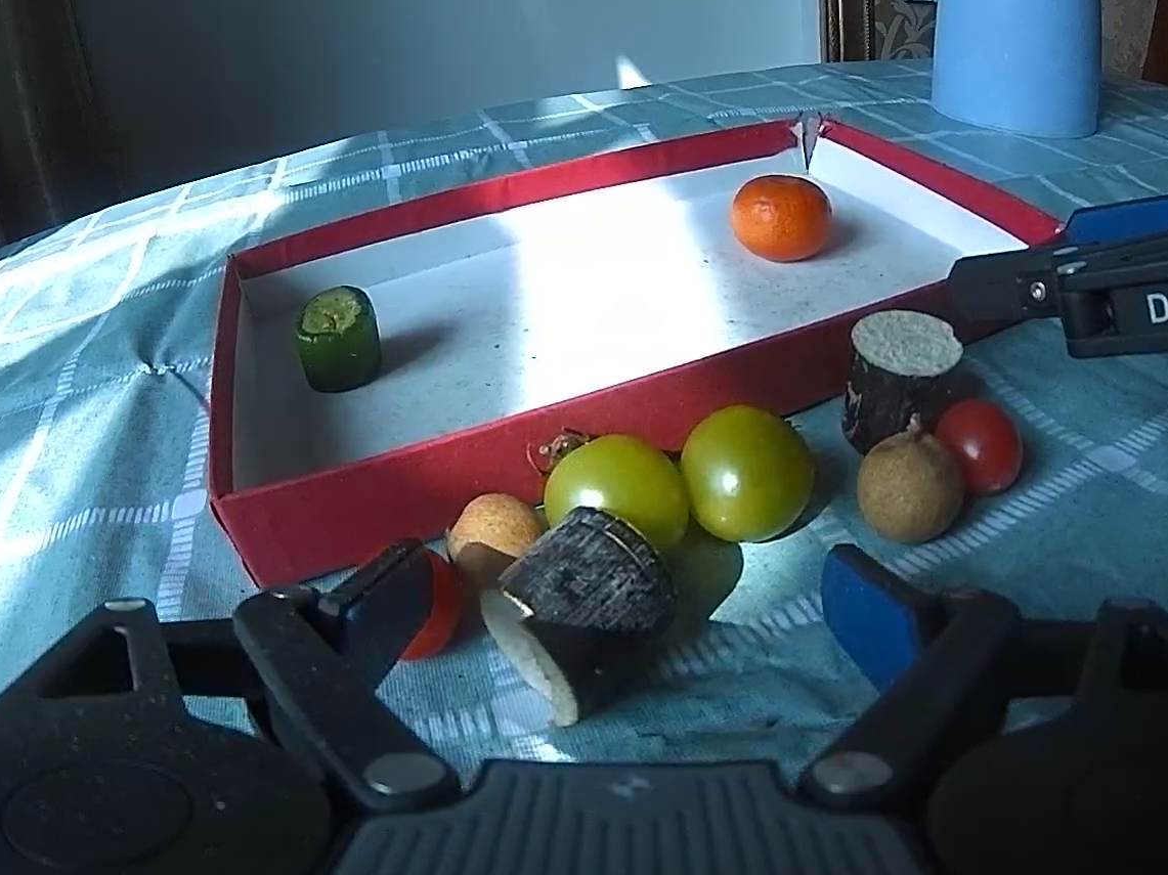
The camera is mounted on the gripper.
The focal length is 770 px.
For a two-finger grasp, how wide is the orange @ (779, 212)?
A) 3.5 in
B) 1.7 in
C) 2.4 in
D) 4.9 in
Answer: B) 1.7 in
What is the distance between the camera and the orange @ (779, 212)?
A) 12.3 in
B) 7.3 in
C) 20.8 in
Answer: A) 12.3 in
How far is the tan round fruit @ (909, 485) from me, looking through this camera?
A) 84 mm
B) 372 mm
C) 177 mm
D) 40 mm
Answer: C) 177 mm
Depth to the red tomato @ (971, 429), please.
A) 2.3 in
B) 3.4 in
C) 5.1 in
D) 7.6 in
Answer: D) 7.6 in
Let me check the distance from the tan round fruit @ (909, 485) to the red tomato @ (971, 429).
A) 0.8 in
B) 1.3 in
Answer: B) 1.3 in
